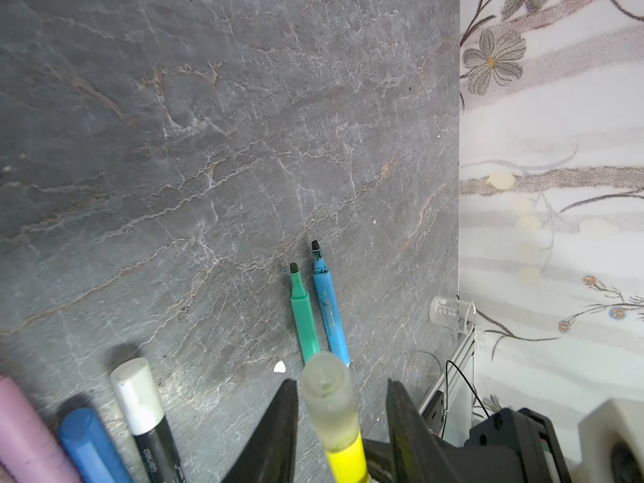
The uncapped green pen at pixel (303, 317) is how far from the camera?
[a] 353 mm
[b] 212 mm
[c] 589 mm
b
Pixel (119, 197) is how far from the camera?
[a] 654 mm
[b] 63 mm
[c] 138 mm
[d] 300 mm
c
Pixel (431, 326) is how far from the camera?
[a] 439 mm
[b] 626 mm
a
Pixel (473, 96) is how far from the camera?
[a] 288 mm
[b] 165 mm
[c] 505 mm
c
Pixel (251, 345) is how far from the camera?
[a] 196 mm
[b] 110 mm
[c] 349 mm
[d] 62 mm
a
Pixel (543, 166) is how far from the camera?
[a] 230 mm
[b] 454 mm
b
